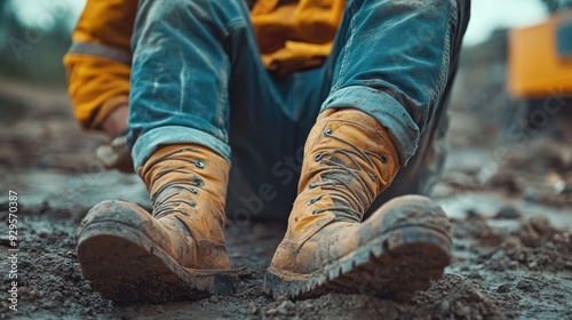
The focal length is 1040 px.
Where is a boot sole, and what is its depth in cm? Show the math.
Location: (374, 266)
Edges: (267, 292), (450, 250)
Size in pixels = √((450 − 267)² + (292 − 250)²) = 188 px
True size ≈ 23.6 cm
Depth = focal length × true size / size in pixels = 1040 × 23.6 / 188 = 130.6 cm
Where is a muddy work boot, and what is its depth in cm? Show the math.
Location: (340, 214)
Edges: (338, 111), (370, 294)
Size in pixels = √((370 − 338)² + (294 − 111)²) = 186 px
True size ≈ 25.5 cm
Depth = focal length × true size / size in pixels = 1040 × 25.5 / 186 = 142.6 cm
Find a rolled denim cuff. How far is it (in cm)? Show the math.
Location: (174, 138)
Edges: (133, 145), (225, 143)
Size in pixels = √((225 − 133)² + (145 − 143)²) = 92 px
True size ≈ 14.4 cm
Depth = focal length × true size / size in pixels = 1040 × 14.4 / 92 = 162.8 cm
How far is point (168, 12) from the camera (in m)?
1.745
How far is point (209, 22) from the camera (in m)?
1.769
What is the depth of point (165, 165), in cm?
158.9
